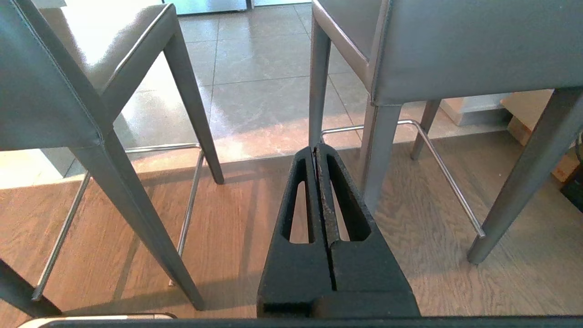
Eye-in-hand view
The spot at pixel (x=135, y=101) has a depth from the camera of 1.41m.
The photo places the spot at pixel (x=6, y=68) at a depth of 0.27m.
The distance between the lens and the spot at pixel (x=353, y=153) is 1.13m.
